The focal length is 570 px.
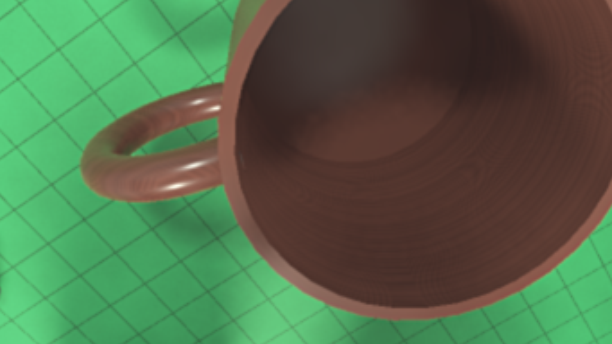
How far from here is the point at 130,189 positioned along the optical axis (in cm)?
11.6

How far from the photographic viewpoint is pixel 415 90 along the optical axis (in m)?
0.188

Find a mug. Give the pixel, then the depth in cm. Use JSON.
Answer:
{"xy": [408, 110], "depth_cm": 19.0}

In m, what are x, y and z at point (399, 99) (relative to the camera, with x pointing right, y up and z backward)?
(0.031, 0.024, -0.188)

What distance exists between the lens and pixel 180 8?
175 millimetres

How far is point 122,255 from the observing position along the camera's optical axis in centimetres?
20.6

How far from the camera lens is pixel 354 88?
0.186 m

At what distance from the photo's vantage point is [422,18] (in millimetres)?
179

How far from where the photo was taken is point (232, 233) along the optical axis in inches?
8.13

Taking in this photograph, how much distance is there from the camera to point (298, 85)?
0.183m

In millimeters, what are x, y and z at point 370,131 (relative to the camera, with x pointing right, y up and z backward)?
(22, 14, -192)
